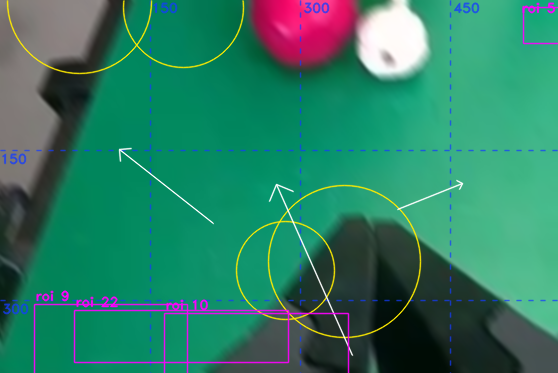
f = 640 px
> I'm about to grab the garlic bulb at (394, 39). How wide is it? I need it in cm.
4.5
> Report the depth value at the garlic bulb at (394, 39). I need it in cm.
38.4
